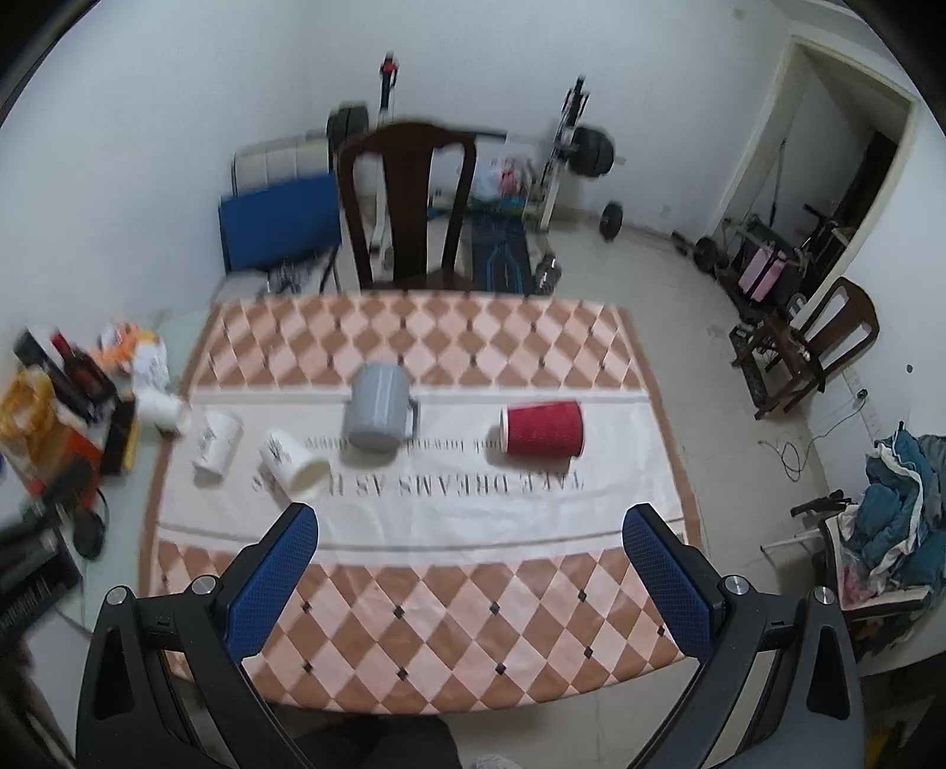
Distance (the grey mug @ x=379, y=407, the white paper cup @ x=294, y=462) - 5.2 inches.
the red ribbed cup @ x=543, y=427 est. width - 4.5 inches.
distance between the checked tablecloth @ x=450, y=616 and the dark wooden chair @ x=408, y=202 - 42.3 inches.
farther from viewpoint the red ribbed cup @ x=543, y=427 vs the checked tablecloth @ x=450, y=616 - The red ribbed cup.
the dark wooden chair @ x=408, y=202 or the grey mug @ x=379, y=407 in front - The grey mug.
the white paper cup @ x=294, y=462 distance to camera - 16.3 inches.
